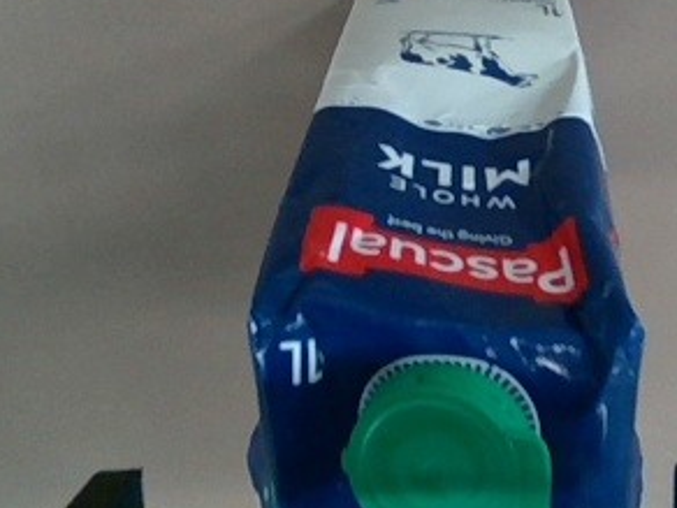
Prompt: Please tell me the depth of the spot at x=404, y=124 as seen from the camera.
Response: roughly 8.7 in

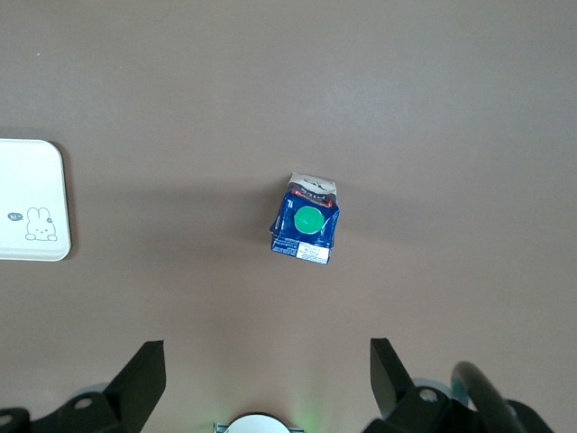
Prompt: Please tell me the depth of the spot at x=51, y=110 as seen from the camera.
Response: roughly 23.4 in

